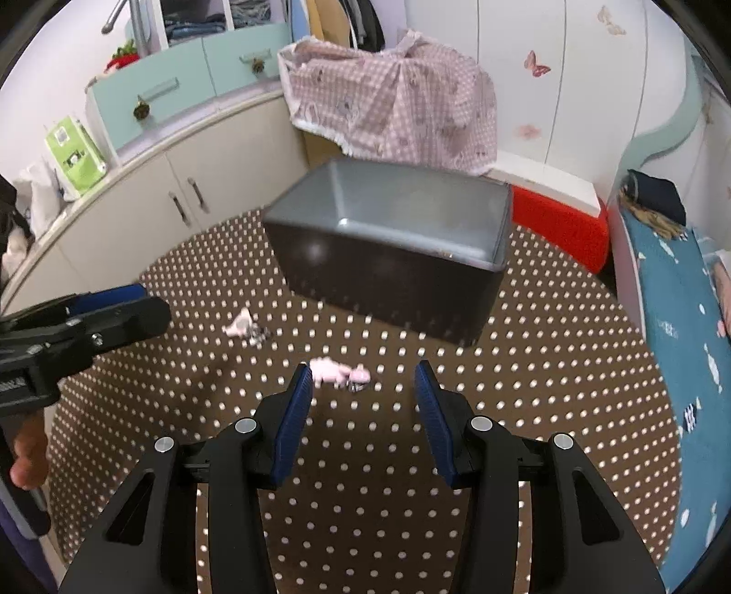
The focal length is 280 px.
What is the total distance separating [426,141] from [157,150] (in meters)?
0.762

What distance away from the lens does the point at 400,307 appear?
0.167 m

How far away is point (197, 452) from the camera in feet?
0.229

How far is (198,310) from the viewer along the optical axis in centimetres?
21.2

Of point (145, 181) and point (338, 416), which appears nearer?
point (338, 416)

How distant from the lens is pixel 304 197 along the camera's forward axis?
0.645 ft

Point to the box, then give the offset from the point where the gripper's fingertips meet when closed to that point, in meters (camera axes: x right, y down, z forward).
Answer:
(389, 270), offset (0.014, -0.054, 0.016)

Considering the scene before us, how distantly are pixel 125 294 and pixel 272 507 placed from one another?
0.159 m

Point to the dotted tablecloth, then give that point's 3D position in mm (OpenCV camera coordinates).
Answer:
(366, 503), at (3, 100, 117)

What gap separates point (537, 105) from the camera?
86.1 centimetres

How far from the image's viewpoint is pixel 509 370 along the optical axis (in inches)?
6.02

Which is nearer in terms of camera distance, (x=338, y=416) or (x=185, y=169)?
(x=338, y=416)

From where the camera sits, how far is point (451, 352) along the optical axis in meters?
0.167

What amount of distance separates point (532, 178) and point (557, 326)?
1096 millimetres

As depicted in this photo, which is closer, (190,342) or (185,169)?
(190,342)

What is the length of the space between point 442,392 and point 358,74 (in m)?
0.833

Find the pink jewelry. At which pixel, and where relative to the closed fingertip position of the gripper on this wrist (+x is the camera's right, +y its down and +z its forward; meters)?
(338,373), offset (-0.013, 0.002, 0.029)

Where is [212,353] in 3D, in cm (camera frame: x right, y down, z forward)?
(-10.7, 3.6, 18.4)

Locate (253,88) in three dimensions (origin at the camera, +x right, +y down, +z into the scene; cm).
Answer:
(-38.1, -77.4, 74.0)

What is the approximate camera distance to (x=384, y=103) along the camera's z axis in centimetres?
60.7
